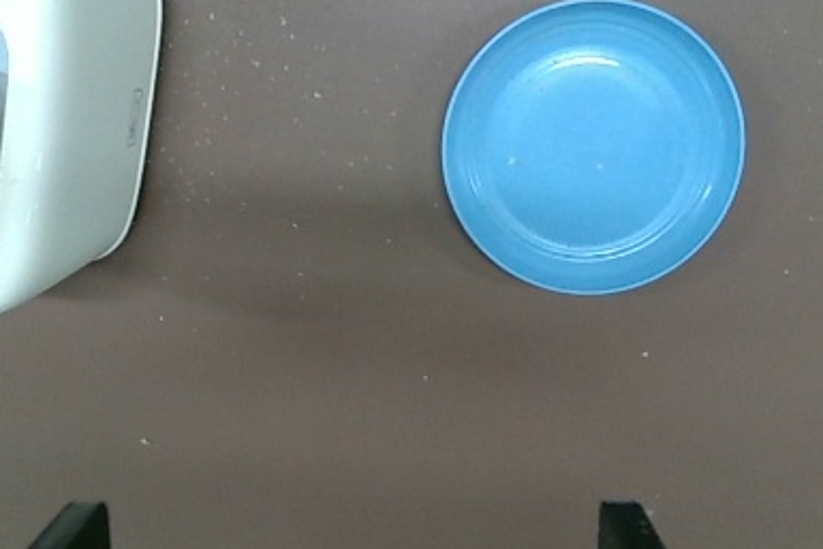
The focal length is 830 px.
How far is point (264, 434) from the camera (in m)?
0.624
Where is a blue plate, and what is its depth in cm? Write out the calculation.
Location: (595, 122)
Endpoints: (443, 146), (744, 146)
Apparent size = 744 - 443 = 301 px
True size ~ 19.8 cm
Depth = focal length * true size / apparent size = 830 * 19.8 / 301 = 54.6 cm
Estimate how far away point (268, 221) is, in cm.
58.9
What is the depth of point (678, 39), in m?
0.534
